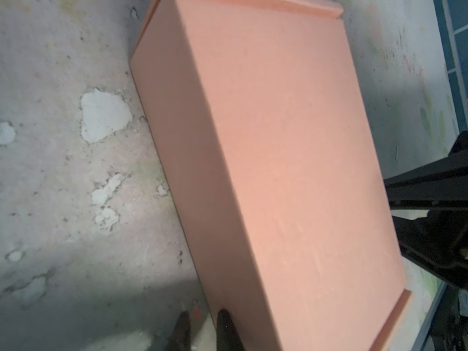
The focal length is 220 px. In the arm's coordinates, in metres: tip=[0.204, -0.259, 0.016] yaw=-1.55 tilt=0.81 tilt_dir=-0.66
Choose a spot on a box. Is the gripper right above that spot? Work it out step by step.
Box: at (243, 63)
Going straight down, the gripper lands at: (190, 316)
Error right in the image ≈ -0.001 m
Error up in the image ≈ 0.091 m
Image right, in the arm's axes = (cos(yaw), sin(yaw)) = (cos(-1.55), sin(-1.55)) = (0.021, -1.000)
Image up, in the arm's axes = (-sin(yaw), cos(yaw)) = (1.000, 0.021)
Move = error right * image right + error up * image up = -0.001 * (0.021, -1.000) + 0.091 * (1.000, 0.021) = (0.091, 0.003) m
Target = tip + move = (0.204, -0.259) + (0.091, 0.003) = (0.295, -0.256) m
Length of the move = sqrt(0.091^2 + 0.003^2) = 0.091 m
Lined up (within 0.02 m)? 0.091 >= 0.02, so no
